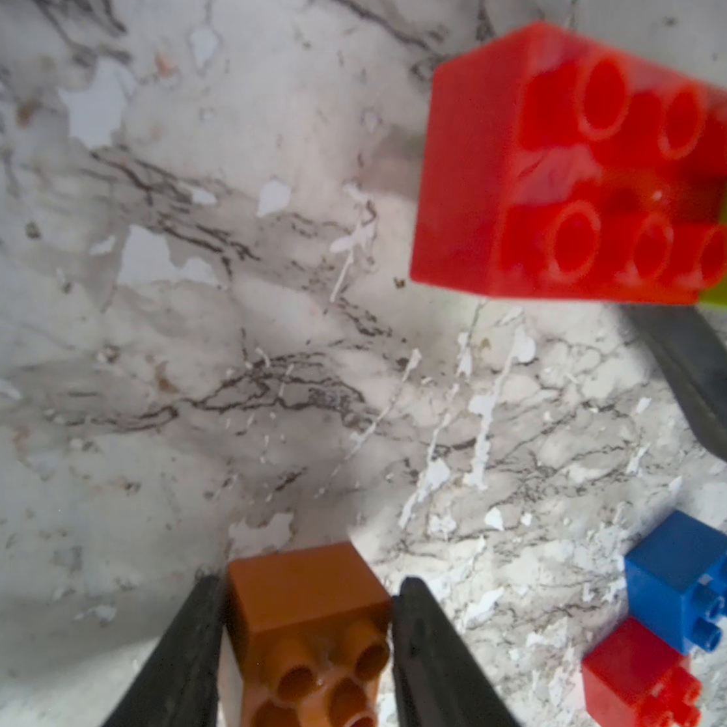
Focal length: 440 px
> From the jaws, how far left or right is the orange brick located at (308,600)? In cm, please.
right: 0.1 centimetres
